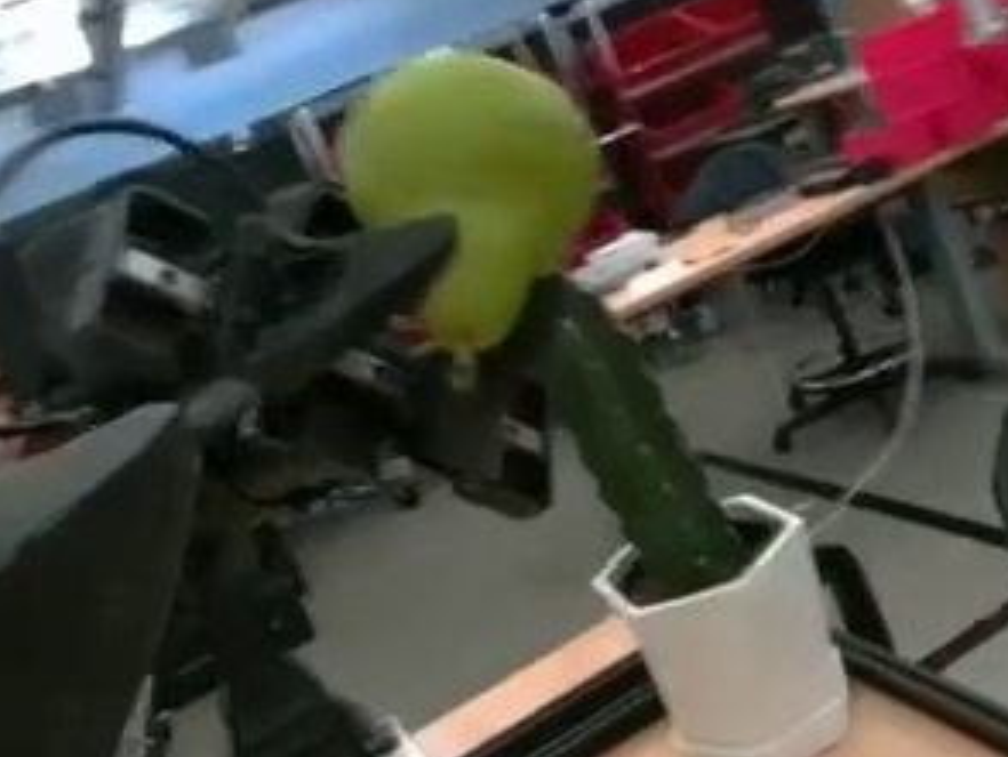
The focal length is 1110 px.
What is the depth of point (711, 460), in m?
3.613
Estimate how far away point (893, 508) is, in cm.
283.3
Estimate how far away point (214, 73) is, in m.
4.865
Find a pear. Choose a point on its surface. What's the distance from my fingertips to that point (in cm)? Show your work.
Where the fingertips would meet: at (592, 446), depth ≈ 10.9 cm
Pear: at (468, 135), depth ≈ 32.3 cm
Ahead = object depth - fingertip depth = 32.3 - 10.9 = 21.4 cm
Right of the fingertips ≈ -1.5 cm
Down from the fingertips ≈ -5.4 cm
Total distance = √(ahead² + right² + down²) = √(21.4² + (-1.5)² + (-5.4)²) = 22.1 cm
